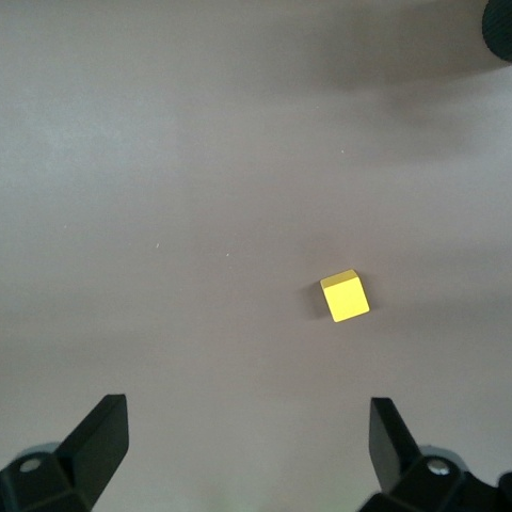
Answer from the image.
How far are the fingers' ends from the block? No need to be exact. Approximately 39 centimetres.
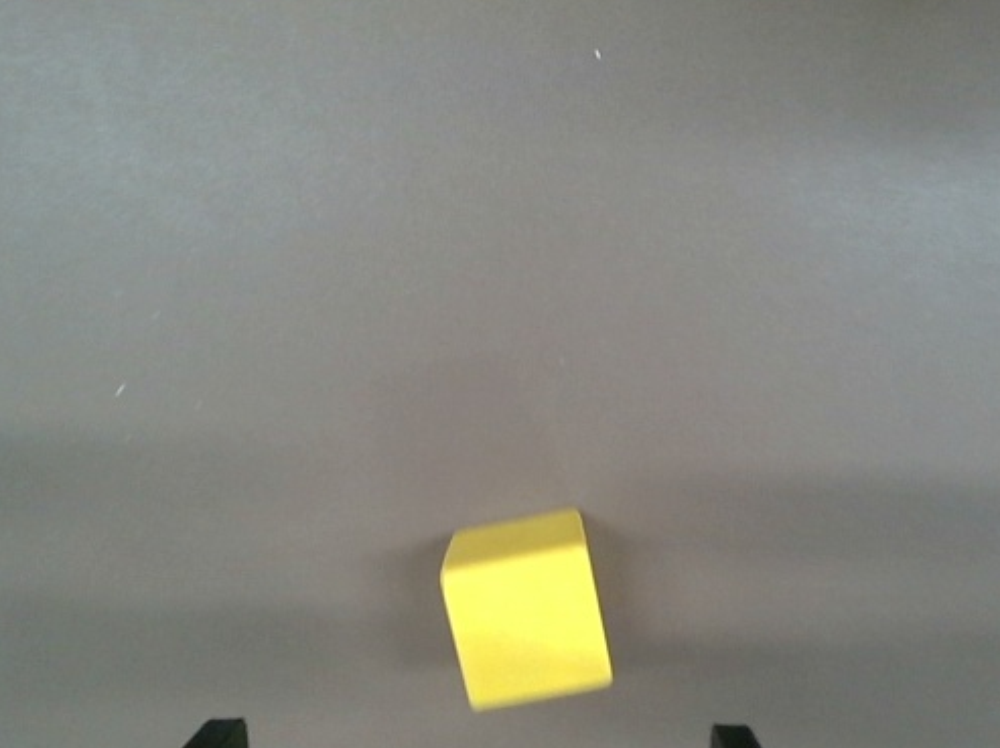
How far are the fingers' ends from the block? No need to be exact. Approximately 10 centimetres.
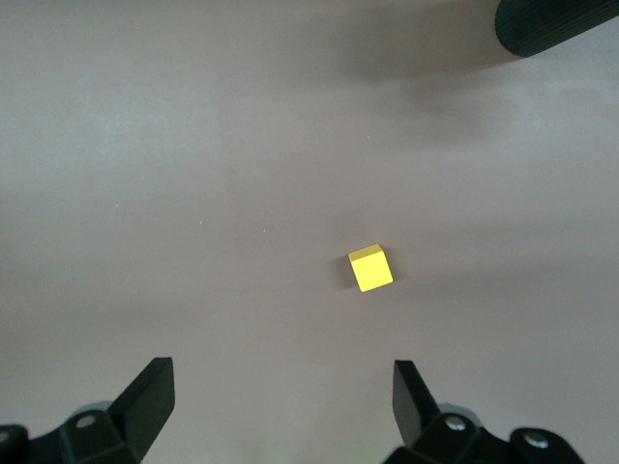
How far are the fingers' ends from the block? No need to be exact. Approximately 39 centimetres.
